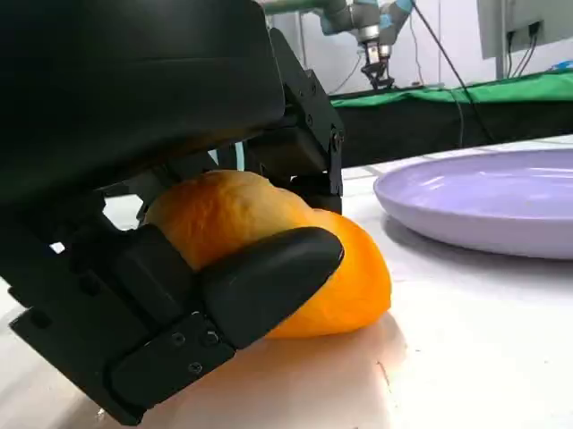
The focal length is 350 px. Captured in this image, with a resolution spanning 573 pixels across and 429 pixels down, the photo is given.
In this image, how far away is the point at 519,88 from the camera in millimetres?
805

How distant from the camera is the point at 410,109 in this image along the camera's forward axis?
0.867 metres

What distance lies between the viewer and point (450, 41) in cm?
175.0

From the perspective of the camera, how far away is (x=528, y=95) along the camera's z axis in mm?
793

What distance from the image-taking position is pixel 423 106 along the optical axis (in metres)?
0.860

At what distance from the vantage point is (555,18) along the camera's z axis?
107.6 cm

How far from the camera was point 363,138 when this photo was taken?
908mm

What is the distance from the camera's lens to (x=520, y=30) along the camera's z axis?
1176mm

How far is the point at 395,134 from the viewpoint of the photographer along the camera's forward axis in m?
0.891
